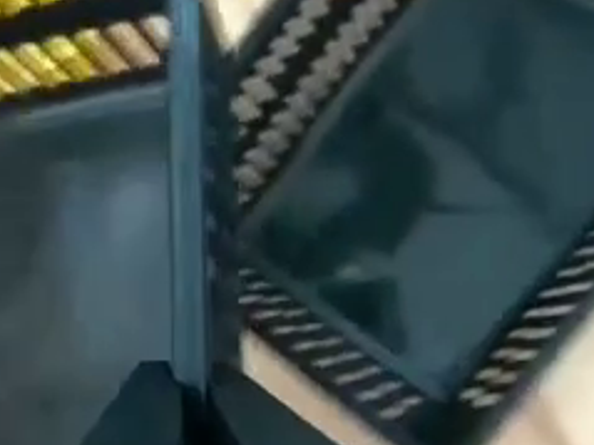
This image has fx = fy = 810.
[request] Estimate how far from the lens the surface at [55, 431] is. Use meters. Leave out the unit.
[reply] 0.146
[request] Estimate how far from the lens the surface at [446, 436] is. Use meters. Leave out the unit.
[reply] 0.202
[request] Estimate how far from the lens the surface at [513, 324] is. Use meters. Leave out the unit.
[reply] 0.242
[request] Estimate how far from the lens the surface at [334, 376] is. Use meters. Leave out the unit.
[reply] 0.214
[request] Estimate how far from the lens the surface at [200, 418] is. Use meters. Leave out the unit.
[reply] 0.089
